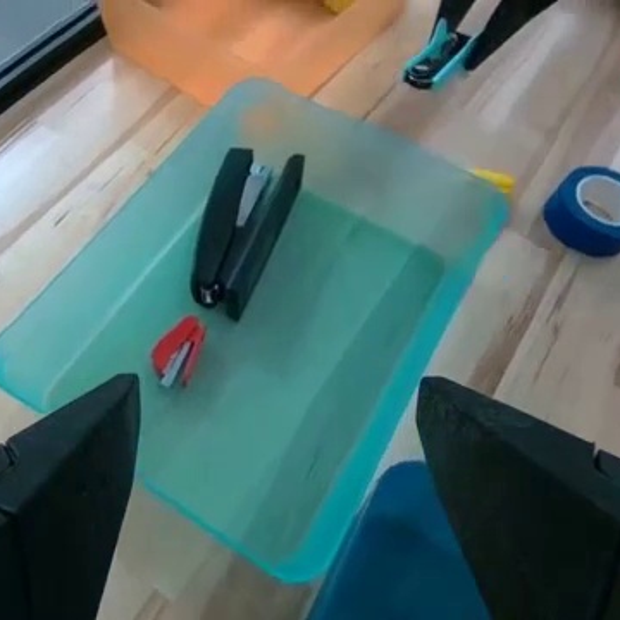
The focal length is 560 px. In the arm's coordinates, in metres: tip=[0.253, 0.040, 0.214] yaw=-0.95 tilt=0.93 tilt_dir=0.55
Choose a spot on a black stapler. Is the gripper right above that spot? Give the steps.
Black stapler: at (245, 214)
Spot straight below the gripper: (214, 579)
Error right in the picture: about 0.014 m
Error up in the picture: about 0.212 m
Picture right, in the arm's axes = (cos(yaw), sin(yaw)) = (cos(-0.95), sin(-0.95)) = (0.582, -0.813)
Picture up, in the arm's axes = (-sin(yaw), cos(yaw)) = (0.813, 0.582)
Move = error right * picture right + error up * picture up = 0.014 * (0.582, -0.813) + 0.212 * (0.813, 0.582) = (0.181, 0.112) m
Goal = tip + move = (0.253, 0.040) + (0.181, 0.112) = (0.434, 0.152) m
Length of the move = sqrt(0.181^2 + 0.112^2) = 0.213 m
Lined up (within 0.02 m)? 0.213 >= 0.02, so no
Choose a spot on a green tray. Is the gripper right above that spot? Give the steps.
Green tray: at (264, 441)
Spot straight below the gripper: (214, 579)
Error right in the picture: about 0.027 m
Error up in the picture: about 0.073 m
Picture right, in the arm's axes = (cos(yaw), sin(yaw)) = (cos(-0.95), sin(-0.95)) = (0.582, -0.813)
Picture up, in the arm's axes = (-sin(yaw), cos(yaw)) = (0.813, 0.582)
Move = error right * picture right + error up * picture up = 0.027 * (0.582, -0.813) + 0.073 * (0.813, 0.582) = (0.075, 0.021) m
Goal = tip + move = (0.253, 0.040) + (0.075, 0.021) = (0.328, 0.061) m
Length of the move = sqrt(0.075^2 + 0.021^2) = 0.078 m
Lined up (within 0.02 m)? 0.078 >= 0.02, so no
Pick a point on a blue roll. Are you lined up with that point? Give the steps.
Blue roll: at (600, 205)
Spot straight below the gripper: (214, 579)
Error right in the picture: about 0.264 m
Error up in the picture: about 0.234 m
Picture right, in the arm's axes = (cos(yaw), sin(yaw)) = (cos(-0.95), sin(-0.95)) = (0.582, -0.813)
Picture up, in the arm's axes = (-sin(yaw), cos(yaw)) = (0.813, 0.582)
Move = error right * picture right + error up * picture up = 0.264 * (0.582, -0.813) + 0.234 * (0.813, 0.582) = (0.344, -0.078) m
Goal = tip + move = (0.253, 0.040) + (0.344, -0.078) = (0.597, -0.038) m
Length of the move = sqrt(0.344^2 + (-0.078)^2) = 0.353 m
Lined up (within 0.02 m)? 0.353 >= 0.02, so no
